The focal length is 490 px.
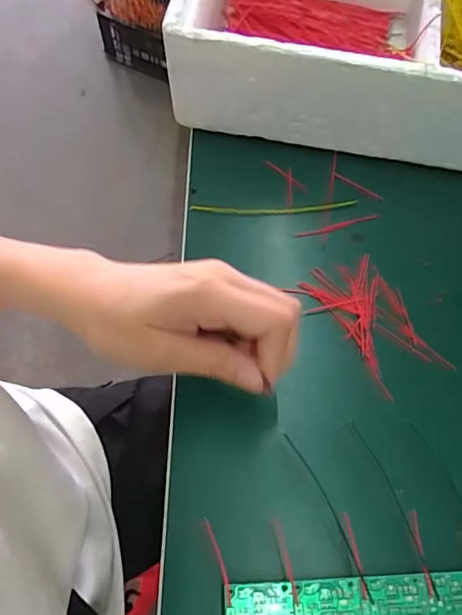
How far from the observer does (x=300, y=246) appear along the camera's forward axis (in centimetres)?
36.7

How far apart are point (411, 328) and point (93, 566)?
308mm

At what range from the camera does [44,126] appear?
1822 millimetres

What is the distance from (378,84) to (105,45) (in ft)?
5.495

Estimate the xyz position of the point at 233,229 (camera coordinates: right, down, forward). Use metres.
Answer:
(0.004, -0.056, 0.378)

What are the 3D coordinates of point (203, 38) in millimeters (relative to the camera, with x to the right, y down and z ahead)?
(-17, -183, 361)

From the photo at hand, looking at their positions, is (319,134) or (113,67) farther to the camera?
(113,67)

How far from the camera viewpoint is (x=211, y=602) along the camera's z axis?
29.0 centimetres

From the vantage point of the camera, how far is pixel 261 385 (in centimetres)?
24.4

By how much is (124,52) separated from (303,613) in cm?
182.7

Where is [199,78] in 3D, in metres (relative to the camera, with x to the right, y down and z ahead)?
(-0.021, -0.165, 0.381)

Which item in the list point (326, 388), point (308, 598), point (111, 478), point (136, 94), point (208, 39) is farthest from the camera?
point (136, 94)

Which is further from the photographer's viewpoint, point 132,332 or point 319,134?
point 319,134

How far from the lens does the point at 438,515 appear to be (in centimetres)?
27.3

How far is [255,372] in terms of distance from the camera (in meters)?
0.242

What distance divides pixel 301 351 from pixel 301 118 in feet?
0.609

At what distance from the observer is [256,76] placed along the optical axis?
0.367 m

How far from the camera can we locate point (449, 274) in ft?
1.158

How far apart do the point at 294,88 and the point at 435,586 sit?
0.334m

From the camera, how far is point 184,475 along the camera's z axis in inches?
12.35

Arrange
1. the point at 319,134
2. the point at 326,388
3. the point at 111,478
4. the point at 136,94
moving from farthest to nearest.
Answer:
the point at 136,94
the point at 111,478
the point at 319,134
the point at 326,388

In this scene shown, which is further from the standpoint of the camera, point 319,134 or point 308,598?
point 319,134

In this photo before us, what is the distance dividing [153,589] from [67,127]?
1576 mm
